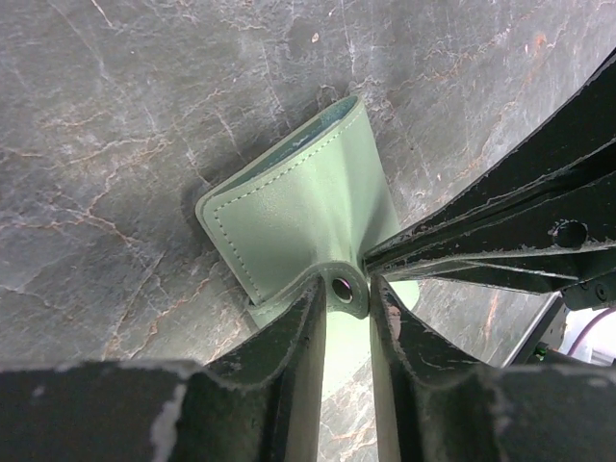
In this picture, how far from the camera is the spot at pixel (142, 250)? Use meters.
0.126 m.
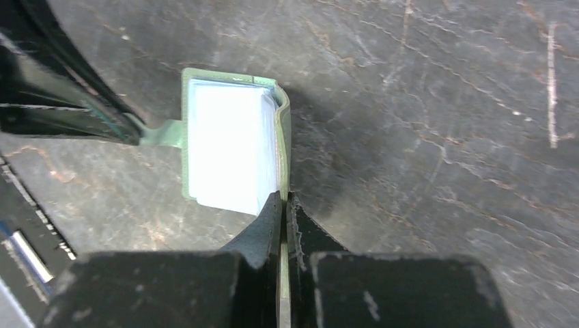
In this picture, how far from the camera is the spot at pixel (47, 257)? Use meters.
0.322 m.
